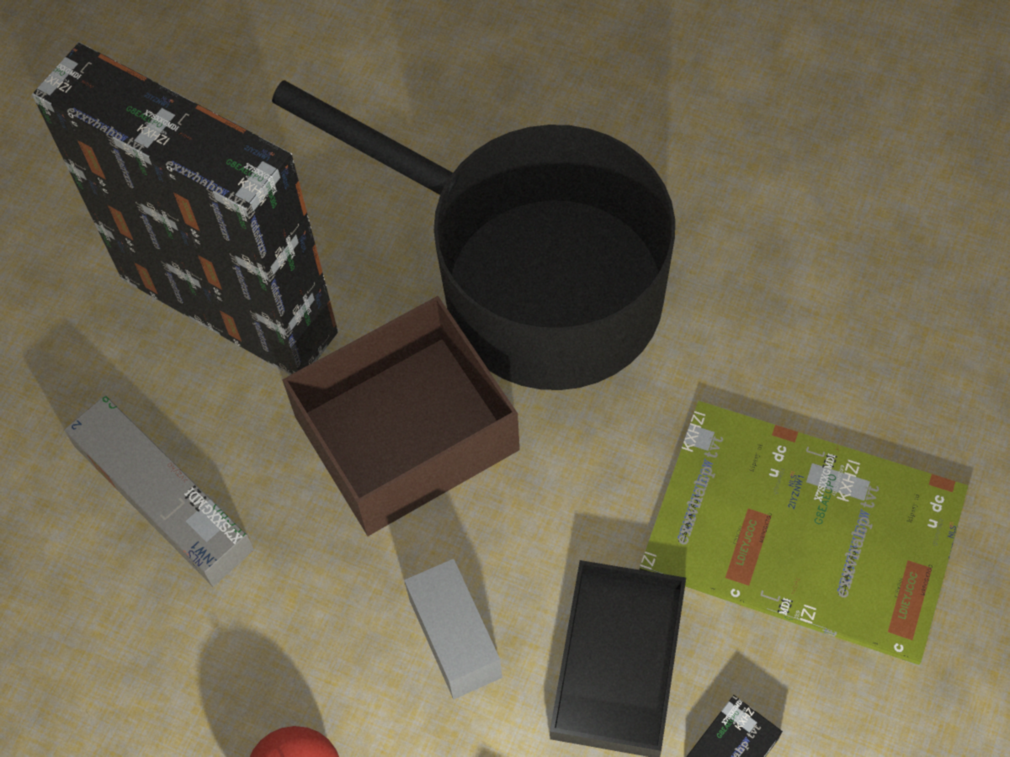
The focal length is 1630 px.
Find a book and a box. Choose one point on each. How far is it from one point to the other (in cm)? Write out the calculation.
Book: at (807, 531), depth ≈ 133.7 cm
Box: at (159, 490), depth ≈ 134.1 cm
Gap in the image plane ≈ 53.2 cm
Depth gap = 134.1 - 133.7 = 0.4 cm
Total distance = √(gap in the image plane² + depth gap²) = √(53.2² + 0.4²) = 53.2 cm
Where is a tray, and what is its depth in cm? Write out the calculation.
Location: (619, 659)
Edges: (564, 650), (672, 668)
Size in the image = √((672 - 564)² + (668 - 650)²) = 109 px
Actual size ≈ 8.7 cm
Depth = focal length × actual size / size in the image = 1630 × 8.7 / 109 = 130.1 cm
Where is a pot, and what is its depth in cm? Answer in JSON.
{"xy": [538, 244], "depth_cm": 147.2}
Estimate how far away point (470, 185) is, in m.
1.41
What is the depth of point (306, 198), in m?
1.51
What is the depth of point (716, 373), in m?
1.41
